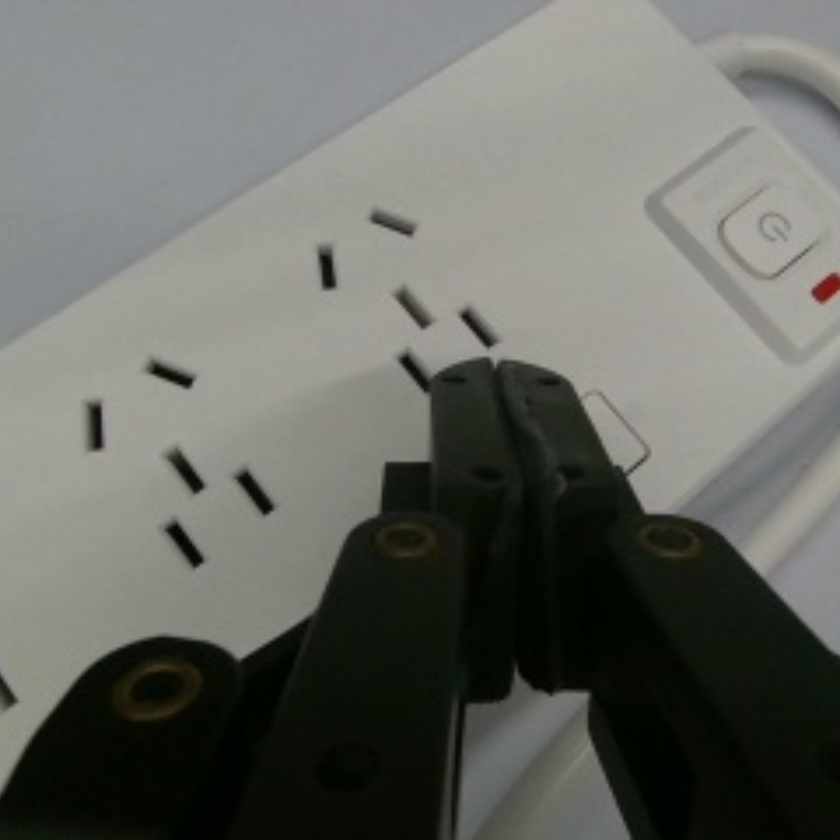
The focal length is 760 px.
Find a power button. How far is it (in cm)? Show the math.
Position in the image: (771, 229)
Opposite edges: (746, 203), (800, 258)
Apparent span = sqrt((800 - 746)^2 + (258 - 203)^2) = 77 px
Real span: about 1.3 cm
Distance from the camera = focal length * real span / apparent span = 760 * 1.3 / 77 = 12.8 cm
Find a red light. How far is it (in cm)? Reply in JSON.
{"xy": [831, 288], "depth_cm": 12.8}
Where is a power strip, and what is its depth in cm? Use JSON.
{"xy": [568, 218], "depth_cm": 13.0}
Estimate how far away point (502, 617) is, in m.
0.08
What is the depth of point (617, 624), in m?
0.07
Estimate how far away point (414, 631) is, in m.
0.06
